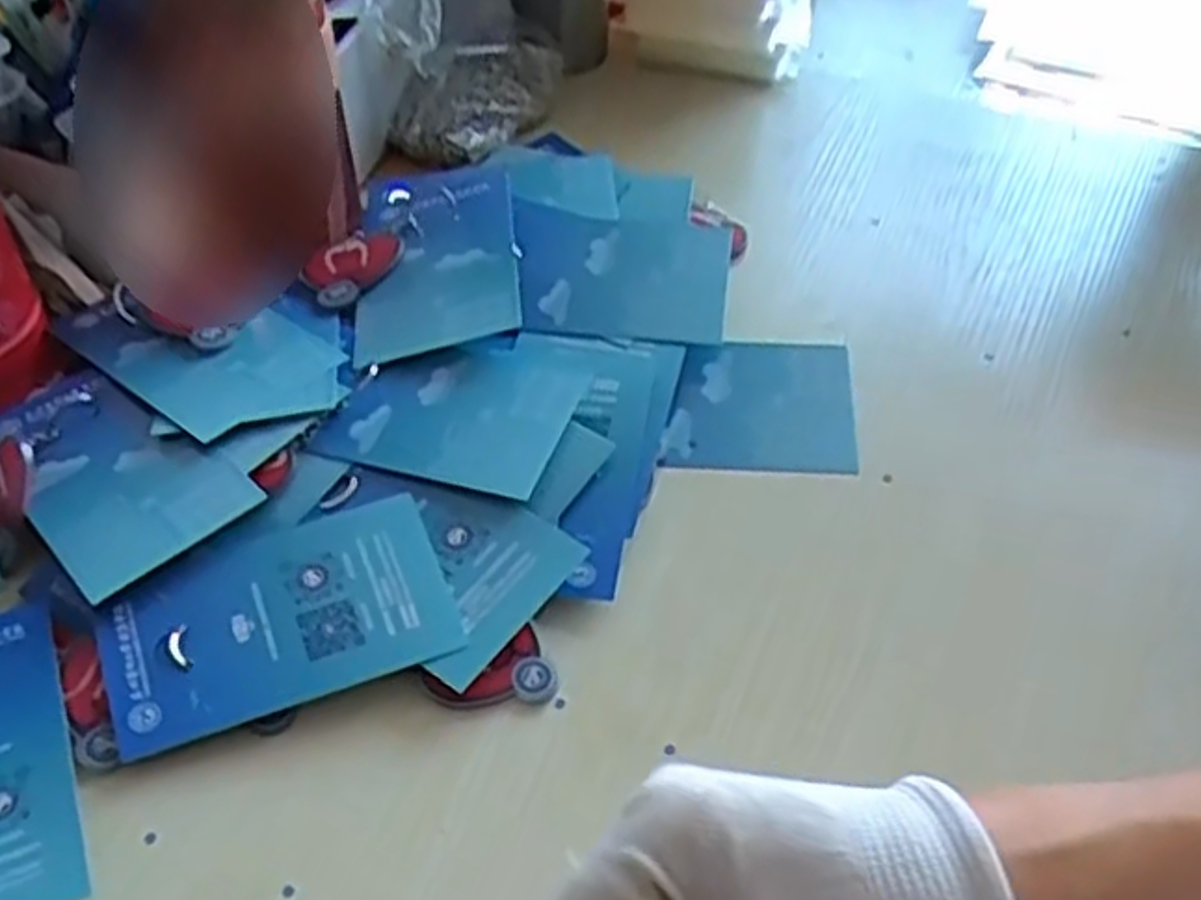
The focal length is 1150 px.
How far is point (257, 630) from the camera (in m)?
0.454
